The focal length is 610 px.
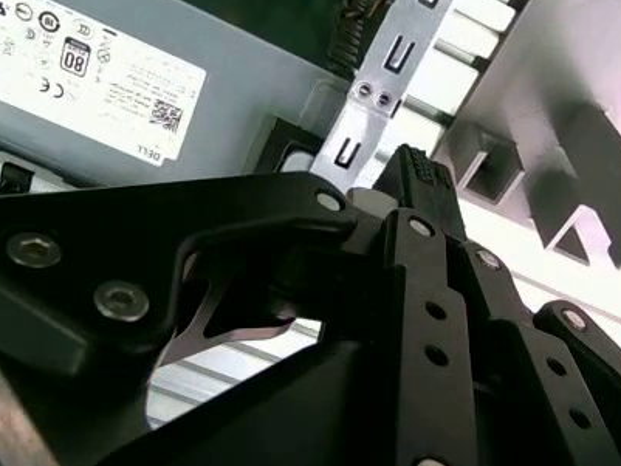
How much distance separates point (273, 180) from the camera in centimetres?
11.6

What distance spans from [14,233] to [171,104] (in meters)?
0.145

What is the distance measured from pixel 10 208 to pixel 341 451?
0.053 meters

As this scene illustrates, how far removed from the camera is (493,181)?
359mm

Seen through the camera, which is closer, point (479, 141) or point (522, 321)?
point (522, 321)

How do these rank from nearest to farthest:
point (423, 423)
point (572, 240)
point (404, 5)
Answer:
point (423, 423) → point (404, 5) → point (572, 240)

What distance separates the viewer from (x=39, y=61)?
0.217 meters

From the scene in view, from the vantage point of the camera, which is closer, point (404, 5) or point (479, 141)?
point (404, 5)

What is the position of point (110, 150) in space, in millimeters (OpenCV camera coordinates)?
(-73, -30, 232)

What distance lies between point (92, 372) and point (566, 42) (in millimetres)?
337

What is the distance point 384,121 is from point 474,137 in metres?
0.173

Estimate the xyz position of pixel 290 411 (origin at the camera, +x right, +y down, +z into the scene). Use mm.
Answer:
(-2, 22, 75)

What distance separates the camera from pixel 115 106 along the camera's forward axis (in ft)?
0.729

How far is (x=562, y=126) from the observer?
36.2 centimetres

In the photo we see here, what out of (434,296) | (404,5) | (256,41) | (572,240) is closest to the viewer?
(434,296)

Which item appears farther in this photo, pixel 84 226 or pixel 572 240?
pixel 572 240

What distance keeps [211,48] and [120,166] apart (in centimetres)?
5.9

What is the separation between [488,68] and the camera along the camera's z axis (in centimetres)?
35.0

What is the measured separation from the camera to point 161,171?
234 mm

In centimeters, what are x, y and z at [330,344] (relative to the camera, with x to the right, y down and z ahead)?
(0.3, 1.6, 9.0)

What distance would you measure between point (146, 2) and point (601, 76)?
26.5cm

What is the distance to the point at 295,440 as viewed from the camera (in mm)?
71

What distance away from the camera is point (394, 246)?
0.354 feet
